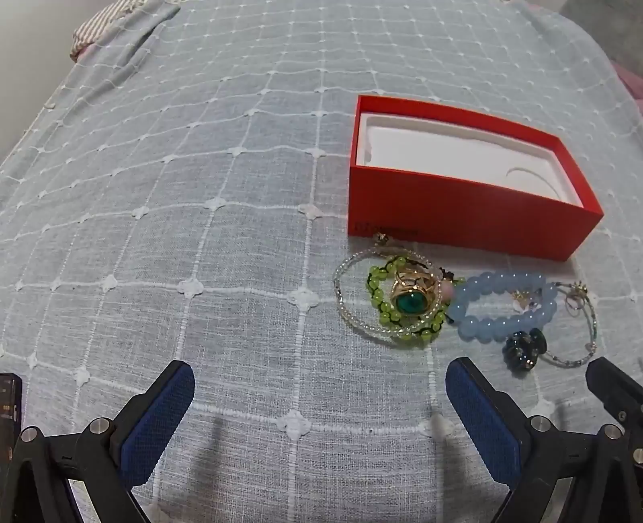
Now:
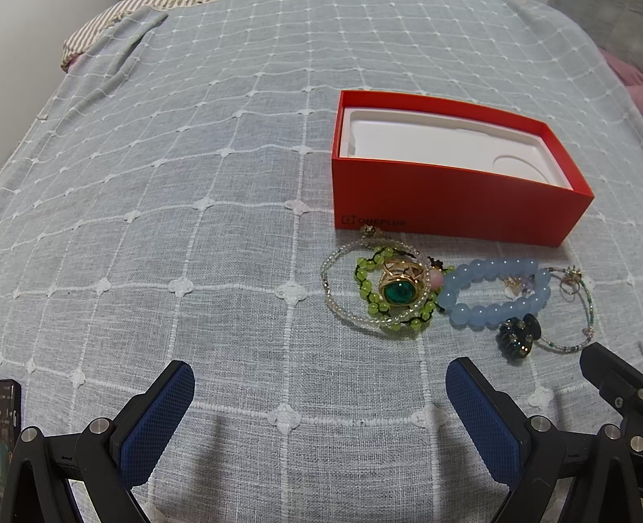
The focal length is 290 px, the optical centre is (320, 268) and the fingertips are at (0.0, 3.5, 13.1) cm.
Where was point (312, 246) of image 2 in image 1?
[325, 252]
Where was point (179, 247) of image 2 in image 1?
[189, 247]
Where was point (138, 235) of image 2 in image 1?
[147, 233]
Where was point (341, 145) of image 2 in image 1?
[358, 152]
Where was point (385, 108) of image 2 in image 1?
[401, 115]
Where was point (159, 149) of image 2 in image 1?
[169, 144]
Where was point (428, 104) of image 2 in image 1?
[443, 112]
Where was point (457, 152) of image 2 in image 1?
[470, 163]
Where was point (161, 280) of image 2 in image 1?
[170, 280]
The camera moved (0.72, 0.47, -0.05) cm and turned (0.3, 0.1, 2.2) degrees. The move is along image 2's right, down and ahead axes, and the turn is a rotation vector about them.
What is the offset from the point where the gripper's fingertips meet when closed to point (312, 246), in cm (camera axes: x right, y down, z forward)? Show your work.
In image 1: (325, 252)
Lens distortion: small
Without the rotation = (325, 252) rotated by (-0.3, -0.1, -2.2) degrees = (324, 253)
Disparity in x = 324 − 312 = 12 px
Pixels from centre = 324 − 320 = 4 px
Depth = (focal length × move right − pixels from centre × move ahead) / disparity = (290 × 0.72 − 4 × (-0.05)) / 12 = (208.8 − (-0.2)) / 12 = 209 / 12 = 17.4 cm
Right of the camera = (x − centre x) × depth / focal length = (312 − 320) × 17.4 / 290 = -0.5 cm
Down from the camera = (y − centre y) × depth / focal length = (246 − 268) × 17.4 / 290 = -1.3 cm
From the fingertips = (right, down, depth) − fingertips = (-0.5, -1.3, 17.4) − (0.0, 3.5, 13.1) = (-0.5, -4.8, 4.3) cm
Is that point where the fingertips would close? no
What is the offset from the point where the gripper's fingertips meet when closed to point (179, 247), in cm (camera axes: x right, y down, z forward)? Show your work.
In image 1: (189, 247)
Lens distortion: small
Without the rotation = (189, 247) rotated by (-0.3, -0.1, -2.2) degrees = (188, 254)
Disparity in x = 188 − 179 = 9 px, too small to triangulate
Estimated depth ≈ 18.3 cm
Right of the camera ≈ -9.8 cm
Down from the camera ≈ -1.5 cm
From the fingertips = (right, down, depth) − fingertips = (-9.8, -1.5, 18.3) − (0.0, 3.5, 13.1) = (-9.8, -5.0, 5.2) cm
Is that point where the fingertips would close? no
